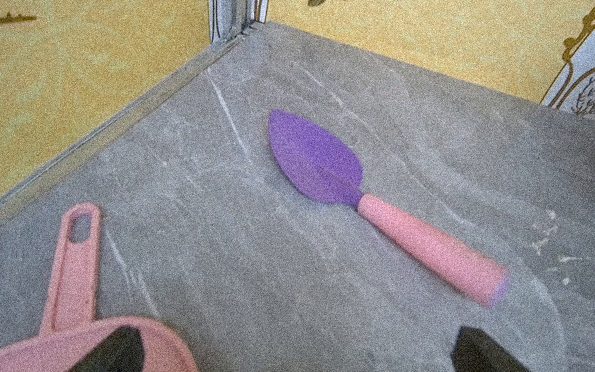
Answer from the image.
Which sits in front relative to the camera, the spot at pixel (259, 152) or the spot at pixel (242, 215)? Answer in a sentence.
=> That's the spot at pixel (242, 215).
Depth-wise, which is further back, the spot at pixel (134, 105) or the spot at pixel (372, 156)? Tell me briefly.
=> Farther: the spot at pixel (134, 105)
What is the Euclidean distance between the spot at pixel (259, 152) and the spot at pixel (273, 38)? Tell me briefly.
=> roughly 23.7 centimetres
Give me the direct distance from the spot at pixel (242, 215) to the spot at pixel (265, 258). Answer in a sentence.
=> My estimate is 3.8 centimetres.
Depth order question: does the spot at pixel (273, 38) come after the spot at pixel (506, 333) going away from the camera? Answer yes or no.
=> yes
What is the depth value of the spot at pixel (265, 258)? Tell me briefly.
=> Approximately 22.6 centimetres.
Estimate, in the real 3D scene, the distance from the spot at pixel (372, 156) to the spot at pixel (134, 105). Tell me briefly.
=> Approximately 27.8 centimetres.
